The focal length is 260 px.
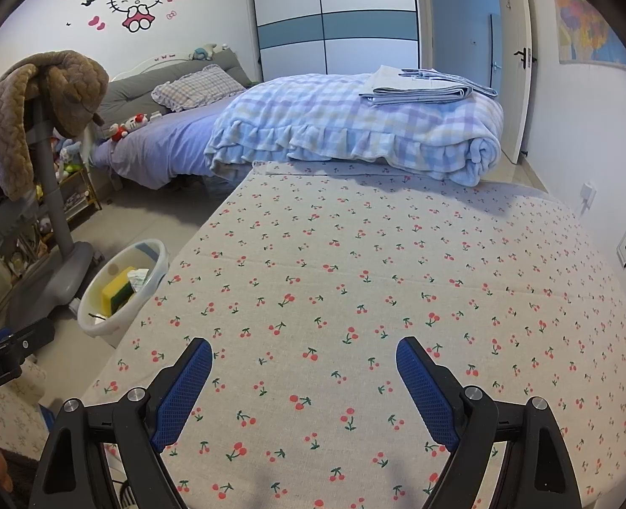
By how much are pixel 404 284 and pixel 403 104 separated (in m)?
0.348

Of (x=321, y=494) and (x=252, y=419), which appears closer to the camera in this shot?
(x=321, y=494)

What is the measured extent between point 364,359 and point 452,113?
43.8cm

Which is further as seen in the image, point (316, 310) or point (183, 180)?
point (183, 180)

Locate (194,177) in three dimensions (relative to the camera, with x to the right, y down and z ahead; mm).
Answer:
(-611, -410, 1220)

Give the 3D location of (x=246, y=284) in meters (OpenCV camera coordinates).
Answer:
(-0.076, 0.034, 0.290)

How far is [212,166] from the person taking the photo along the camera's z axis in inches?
24.69

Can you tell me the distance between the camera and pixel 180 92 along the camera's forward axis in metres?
1.358

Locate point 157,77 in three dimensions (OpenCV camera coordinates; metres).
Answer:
(-1.115, -1.326, 1.322)

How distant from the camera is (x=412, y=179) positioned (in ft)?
1.545

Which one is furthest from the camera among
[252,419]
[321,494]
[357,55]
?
[357,55]

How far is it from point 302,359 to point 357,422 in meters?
0.075

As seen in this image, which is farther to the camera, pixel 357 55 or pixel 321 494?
pixel 357 55

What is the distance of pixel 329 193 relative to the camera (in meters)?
0.440

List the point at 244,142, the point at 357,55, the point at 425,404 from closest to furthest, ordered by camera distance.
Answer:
the point at 425,404 < the point at 244,142 < the point at 357,55

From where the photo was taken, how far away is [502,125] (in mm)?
357

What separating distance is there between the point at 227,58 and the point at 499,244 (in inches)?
100.51

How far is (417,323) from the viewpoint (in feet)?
0.779

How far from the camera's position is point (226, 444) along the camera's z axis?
0.510ft

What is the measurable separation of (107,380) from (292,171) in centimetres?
47.3

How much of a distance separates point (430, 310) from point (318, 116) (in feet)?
1.389

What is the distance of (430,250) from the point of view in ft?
1.045

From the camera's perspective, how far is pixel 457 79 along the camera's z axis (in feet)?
1.251
